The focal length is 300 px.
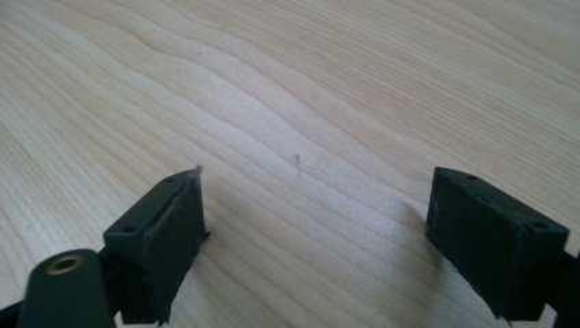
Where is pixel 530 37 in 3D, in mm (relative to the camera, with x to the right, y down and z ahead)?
(129, -67, 158)

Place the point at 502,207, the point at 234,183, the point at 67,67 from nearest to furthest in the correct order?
1. the point at 502,207
2. the point at 234,183
3. the point at 67,67

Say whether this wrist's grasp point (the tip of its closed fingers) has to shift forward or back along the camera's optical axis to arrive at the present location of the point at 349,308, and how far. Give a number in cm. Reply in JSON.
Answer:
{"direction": "back", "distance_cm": 1.9}

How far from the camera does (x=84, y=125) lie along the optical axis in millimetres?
127

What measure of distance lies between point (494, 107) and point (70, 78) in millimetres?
198

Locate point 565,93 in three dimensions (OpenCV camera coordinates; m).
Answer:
(0.129, -0.033, 0.138)

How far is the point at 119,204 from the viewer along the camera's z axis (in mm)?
110

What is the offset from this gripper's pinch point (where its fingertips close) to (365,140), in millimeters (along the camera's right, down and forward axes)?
(23, -16, 12)

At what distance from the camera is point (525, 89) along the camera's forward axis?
0.139m

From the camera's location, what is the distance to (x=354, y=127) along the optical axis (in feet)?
0.419

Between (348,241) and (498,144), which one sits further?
(498,144)

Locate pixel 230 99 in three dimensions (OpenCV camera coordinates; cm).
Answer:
(-2.7, -2.9, 13.5)

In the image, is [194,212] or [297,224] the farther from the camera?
[297,224]

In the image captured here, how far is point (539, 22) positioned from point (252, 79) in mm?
162

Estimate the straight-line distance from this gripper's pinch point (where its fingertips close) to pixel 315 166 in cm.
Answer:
0.8

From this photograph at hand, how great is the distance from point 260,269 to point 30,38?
17.0 cm

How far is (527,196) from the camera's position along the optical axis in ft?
0.370

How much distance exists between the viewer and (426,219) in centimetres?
10.8

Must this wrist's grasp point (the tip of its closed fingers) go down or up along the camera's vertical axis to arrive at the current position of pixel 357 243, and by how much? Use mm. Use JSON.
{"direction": "down", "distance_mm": 21}

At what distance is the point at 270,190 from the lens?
11.3 cm

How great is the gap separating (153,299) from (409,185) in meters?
0.094

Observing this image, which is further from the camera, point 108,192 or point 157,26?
point 157,26

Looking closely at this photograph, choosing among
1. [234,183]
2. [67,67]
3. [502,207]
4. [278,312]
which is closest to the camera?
[502,207]

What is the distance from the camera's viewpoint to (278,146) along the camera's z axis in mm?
123

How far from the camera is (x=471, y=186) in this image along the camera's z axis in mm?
74

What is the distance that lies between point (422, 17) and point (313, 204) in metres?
0.130

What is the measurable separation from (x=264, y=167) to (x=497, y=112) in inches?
4.21
